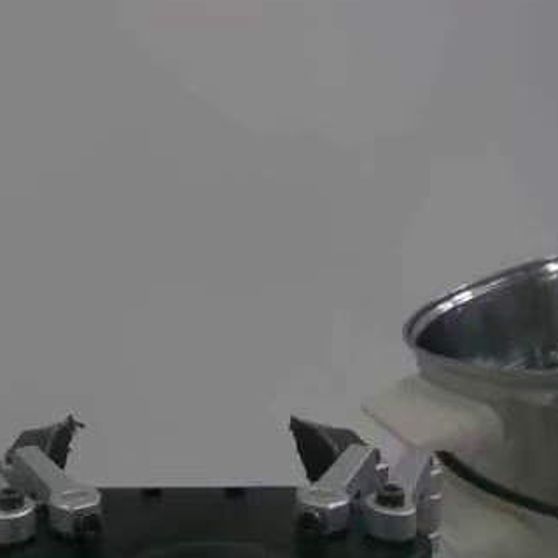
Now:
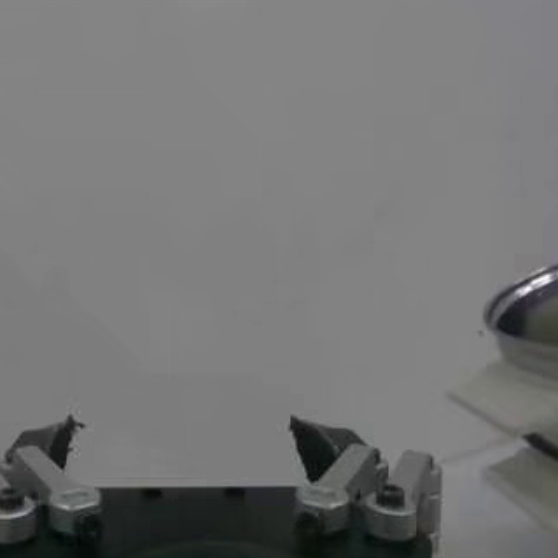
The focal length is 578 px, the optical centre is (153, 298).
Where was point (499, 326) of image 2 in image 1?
[417, 341]
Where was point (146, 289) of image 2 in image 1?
[77, 290]
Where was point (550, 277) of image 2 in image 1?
[470, 294]
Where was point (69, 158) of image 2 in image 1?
[2, 150]
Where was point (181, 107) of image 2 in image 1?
[120, 104]
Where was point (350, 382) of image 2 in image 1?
[283, 392]
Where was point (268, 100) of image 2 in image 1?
[209, 103]
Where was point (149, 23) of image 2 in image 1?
[91, 16]
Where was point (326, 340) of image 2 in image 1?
[260, 349]
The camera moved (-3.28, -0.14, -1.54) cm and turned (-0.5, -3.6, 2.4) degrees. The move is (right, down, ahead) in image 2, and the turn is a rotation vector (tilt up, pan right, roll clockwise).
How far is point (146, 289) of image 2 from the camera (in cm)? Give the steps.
Match in image 1: (77, 290)
Lens distortion: small
Without the rotation = (77, 290) rotated by (0.5, 3.6, -2.4) degrees = (113, 287)
Disparity in x = 113 − 146 = -33 px
Pixels from centre = 113 − 153 = -40 px
Depth = (focal length × move right − pixels from centre × move ahead) ÷ disparity = (578 × (-3.28) − (-40) × (-1.54)) ÷ (-33) = (-1895.84 − 61.6) ÷ (-33) = -1957.44 ÷ (-33) = 59.3 cm
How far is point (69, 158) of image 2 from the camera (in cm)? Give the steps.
Match in image 1: (2, 150)
Lens distortion: small
Without the rotation = (2, 150) rotated by (0.5, 3.6, -2.4) degrees = (34, 152)
Disparity in x = 34 − 69 = -35 px
Pixels from centre = 34 − 153 = -119 px
Depth = (focal length × move right − pixels from centre × move ahead) ÷ disparity = (578 × (-3.28) − (-119) × (-1.54)) ÷ (-35) = (-1895.84 − 183.26) ÷ (-35) = -2079.1 ÷ (-35) = 59.4 cm
